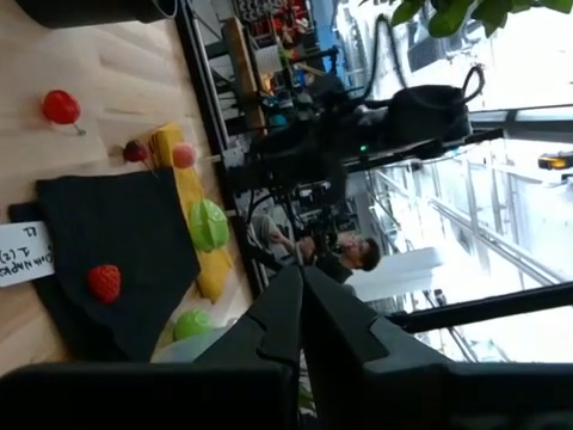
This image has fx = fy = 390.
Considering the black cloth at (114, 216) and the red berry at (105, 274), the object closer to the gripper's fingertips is the red berry.
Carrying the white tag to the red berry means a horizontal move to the right in the frame.
